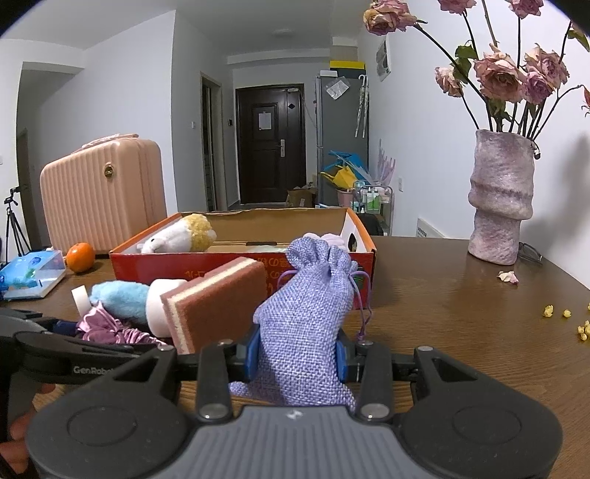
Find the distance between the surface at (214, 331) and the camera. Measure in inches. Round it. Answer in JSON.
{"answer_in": 8}

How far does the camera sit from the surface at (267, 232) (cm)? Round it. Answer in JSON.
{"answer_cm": 50}

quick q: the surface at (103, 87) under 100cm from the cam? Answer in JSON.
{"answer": false}

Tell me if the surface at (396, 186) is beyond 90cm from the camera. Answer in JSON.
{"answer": true}

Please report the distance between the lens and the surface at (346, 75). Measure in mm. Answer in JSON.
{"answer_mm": 2423}

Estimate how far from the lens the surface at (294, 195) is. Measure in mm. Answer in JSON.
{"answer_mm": 4092}

